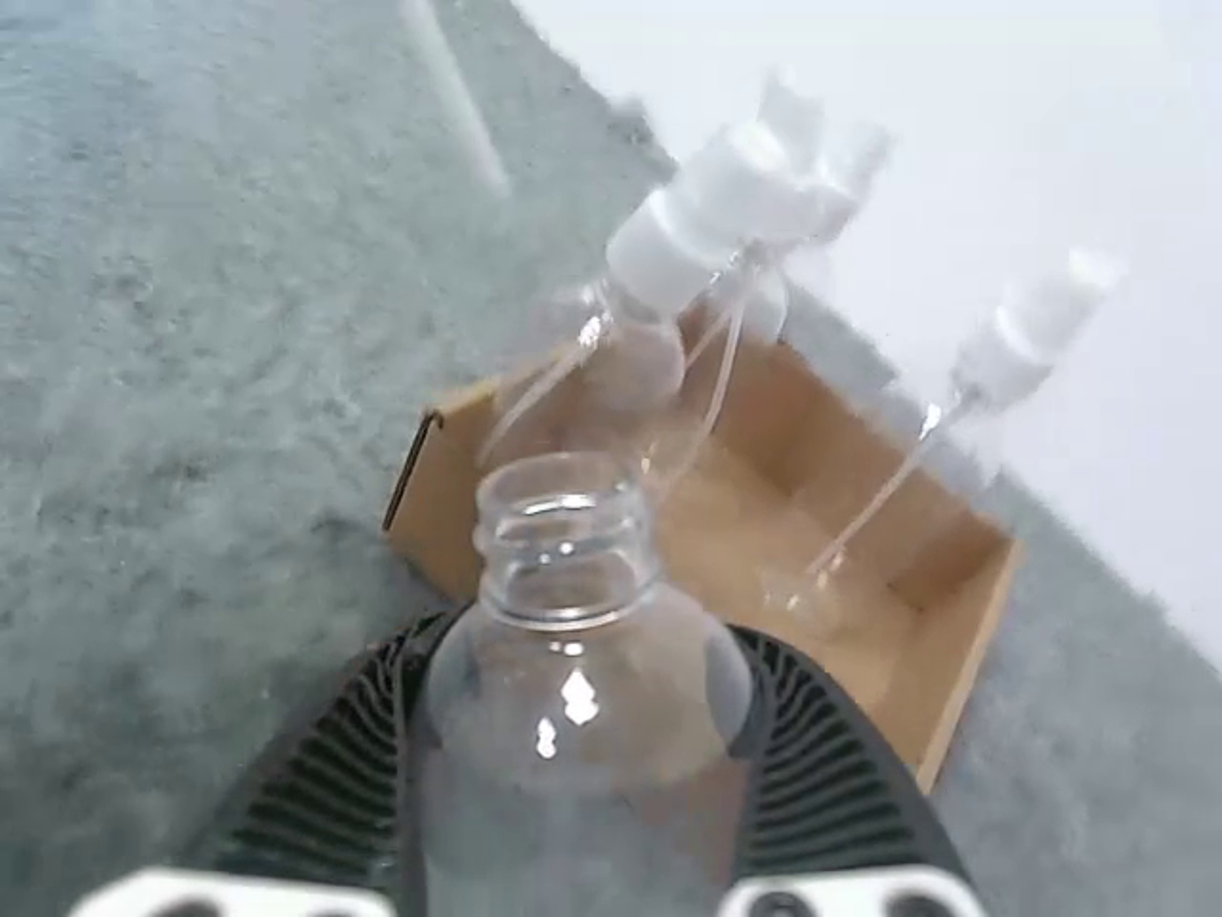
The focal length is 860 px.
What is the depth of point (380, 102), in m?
0.43
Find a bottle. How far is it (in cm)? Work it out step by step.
Position in the image: (587, 715)
Edges: (424, 684), (753, 684)
Span in the image = 753 - 424 = 329 px
True span ≈ 4.1 cm
Depth = focal length · true span / span in the image = 860 · 4.1 / 329 = 10.7 cm
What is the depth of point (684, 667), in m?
0.10
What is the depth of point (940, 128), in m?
0.41
